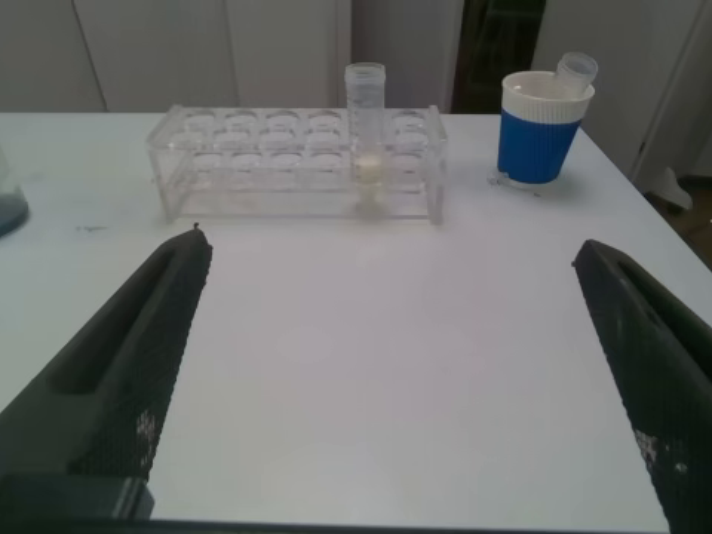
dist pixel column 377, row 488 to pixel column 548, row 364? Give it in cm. Around 13.4 cm.
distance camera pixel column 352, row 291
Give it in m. It's 0.348 m away.
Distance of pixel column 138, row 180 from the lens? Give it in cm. Around 47.3 cm.
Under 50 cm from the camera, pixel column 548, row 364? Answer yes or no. Yes.
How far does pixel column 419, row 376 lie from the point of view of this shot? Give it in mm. Looks like 290 mm.
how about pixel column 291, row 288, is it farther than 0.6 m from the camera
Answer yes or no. No.
